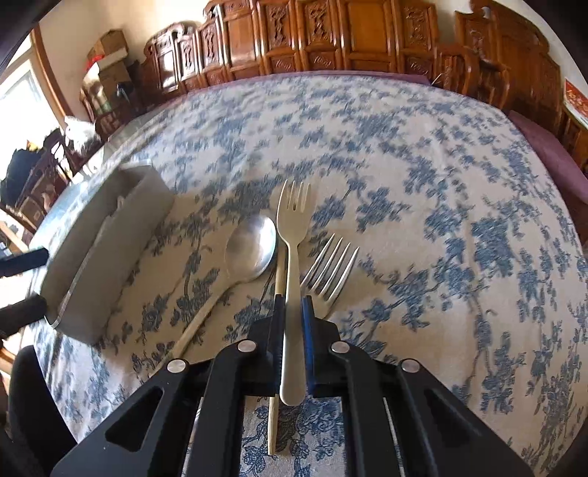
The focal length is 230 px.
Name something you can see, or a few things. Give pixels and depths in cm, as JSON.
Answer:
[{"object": "chopstick", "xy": [279, 278], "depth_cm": 15.5}, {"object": "metal spoon", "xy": [250, 251], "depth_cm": 16.6}, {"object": "tray", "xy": [99, 250], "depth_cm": 14.9}, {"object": "cream plastic fork", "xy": [293, 227], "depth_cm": 17.2}, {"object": "metal fork", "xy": [325, 302], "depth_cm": 14.3}]

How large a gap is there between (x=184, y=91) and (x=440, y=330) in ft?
6.091

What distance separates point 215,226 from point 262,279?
0.075 metres

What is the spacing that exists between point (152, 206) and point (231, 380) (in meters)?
0.211

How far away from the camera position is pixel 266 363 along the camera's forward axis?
7.5 centimetres

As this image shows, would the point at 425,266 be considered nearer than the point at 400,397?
No

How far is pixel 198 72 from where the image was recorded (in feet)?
3.587

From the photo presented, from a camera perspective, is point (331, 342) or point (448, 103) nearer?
point (331, 342)

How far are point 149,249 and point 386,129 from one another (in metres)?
0.321

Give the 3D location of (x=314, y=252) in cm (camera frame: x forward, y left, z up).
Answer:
(16.6, -1.6, -0.3)

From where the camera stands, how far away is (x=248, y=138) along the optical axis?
0.290 m

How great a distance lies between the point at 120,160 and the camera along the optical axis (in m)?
0.414

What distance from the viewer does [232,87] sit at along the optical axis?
532 mm

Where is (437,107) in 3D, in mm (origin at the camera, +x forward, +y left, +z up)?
(287, -263, 254)

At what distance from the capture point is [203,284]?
0.548ft

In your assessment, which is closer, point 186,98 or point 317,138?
point 317,138

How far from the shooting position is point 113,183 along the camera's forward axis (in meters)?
0.236

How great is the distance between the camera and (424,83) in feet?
2.103
